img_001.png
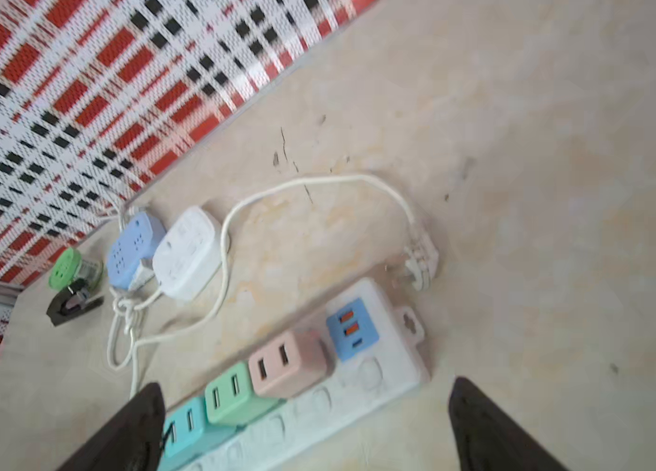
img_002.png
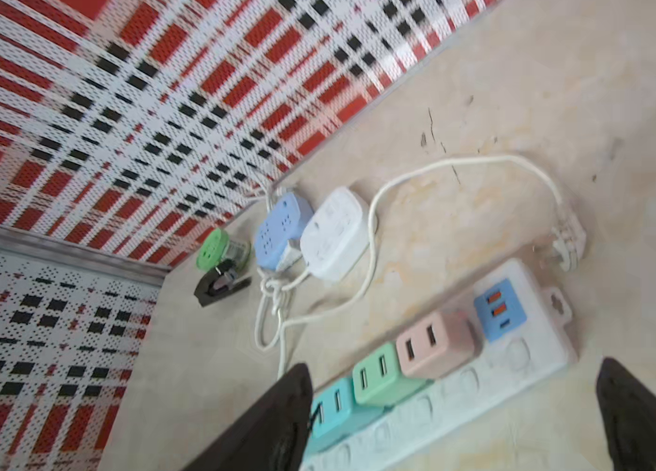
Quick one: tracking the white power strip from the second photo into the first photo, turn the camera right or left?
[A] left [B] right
[A]
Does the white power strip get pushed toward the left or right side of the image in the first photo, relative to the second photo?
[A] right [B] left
[B]
